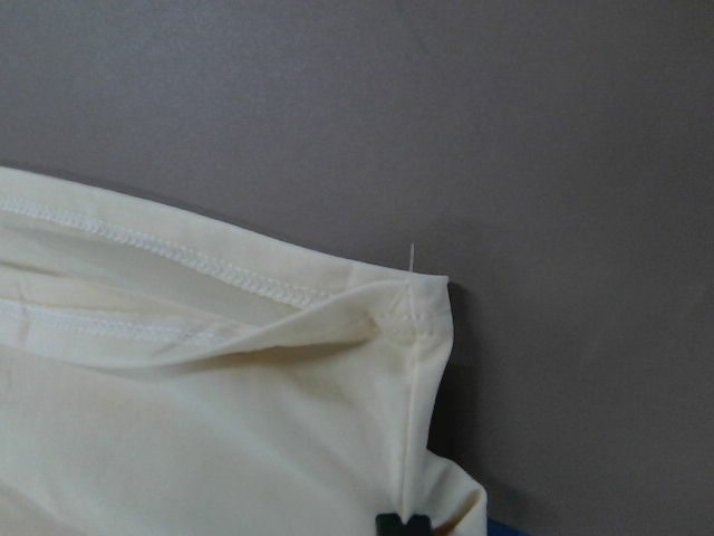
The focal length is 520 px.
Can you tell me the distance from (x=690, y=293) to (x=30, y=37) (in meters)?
0.273

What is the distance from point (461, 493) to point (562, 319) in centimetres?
6.5

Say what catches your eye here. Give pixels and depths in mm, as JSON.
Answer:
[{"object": "hem fabric", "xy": [201, 412], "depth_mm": 197}]

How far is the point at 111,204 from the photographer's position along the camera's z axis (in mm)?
208

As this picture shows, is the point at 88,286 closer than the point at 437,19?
No

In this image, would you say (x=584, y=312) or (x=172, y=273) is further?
(x=172, y=273)

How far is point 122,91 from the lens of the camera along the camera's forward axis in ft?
0.688

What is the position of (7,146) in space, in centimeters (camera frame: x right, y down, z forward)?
(-15.3, -5.2, 22.4)

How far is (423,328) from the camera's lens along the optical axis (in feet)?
0.572

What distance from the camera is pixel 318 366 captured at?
0.615 feet

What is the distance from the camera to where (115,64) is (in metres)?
0.210

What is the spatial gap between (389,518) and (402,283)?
7.4cm

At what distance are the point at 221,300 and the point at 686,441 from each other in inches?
6.60

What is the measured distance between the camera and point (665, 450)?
0.166 meters

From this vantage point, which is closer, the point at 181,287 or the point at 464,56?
the point at 464,56

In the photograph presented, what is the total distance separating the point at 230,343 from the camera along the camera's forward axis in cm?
19.4

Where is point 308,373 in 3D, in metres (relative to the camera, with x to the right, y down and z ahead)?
(-0.018, 0.039, 0.188)

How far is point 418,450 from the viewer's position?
6.44 inches
